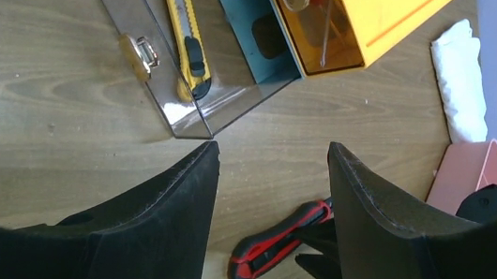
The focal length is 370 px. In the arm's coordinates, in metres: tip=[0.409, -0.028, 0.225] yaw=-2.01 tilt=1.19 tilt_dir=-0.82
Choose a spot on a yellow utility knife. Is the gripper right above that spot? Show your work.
Yellow utility knife: at (193, 60)
Spot straight below the gripper: (109, 157)
Error right in the picture: about 0.060 m
Error up in the picture: about 0.088 m
Picture right, in the arm's axes = (cos(yaw), sin(yaw)) = (cos(-2.01), sin(-2.01)) = (-0.425, -0.905)
Picture up, in the arm's axes = (-sin(yaw), cos(yaw)) = (0.905, -0.425)
Move = error right * picture right + error up * picture up = 0.060 * (-0.425, -0.905) + 0.088 * (0.905, -0.425) = (0.054, -0.092) m
New position = tip + move = (0.409, -0.028) + (0.054, -0.092) = (0.463, -0.120) m
Length of the move = sqrt(0.054^2 + (-0.092)^2) = 0.107 m
Lined up (within 0.02 m)? 0.107 >= 0.02, so no
